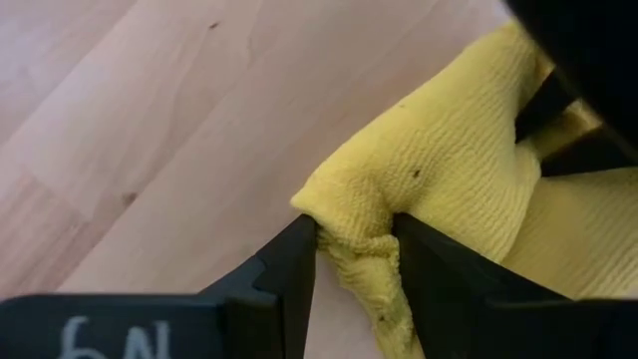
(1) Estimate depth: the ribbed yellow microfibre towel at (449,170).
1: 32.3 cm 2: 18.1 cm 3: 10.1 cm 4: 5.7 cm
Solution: 3
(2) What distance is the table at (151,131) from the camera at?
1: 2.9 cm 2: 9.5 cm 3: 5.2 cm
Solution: 2
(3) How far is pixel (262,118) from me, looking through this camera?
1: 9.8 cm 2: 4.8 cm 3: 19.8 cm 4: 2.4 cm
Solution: 1
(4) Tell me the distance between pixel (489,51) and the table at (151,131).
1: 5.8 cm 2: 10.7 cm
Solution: 2
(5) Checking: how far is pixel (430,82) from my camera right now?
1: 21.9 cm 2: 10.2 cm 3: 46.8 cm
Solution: 2
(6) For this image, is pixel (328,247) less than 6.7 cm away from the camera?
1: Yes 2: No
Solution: 2
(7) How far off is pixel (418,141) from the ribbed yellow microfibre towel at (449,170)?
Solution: 1.4 cm
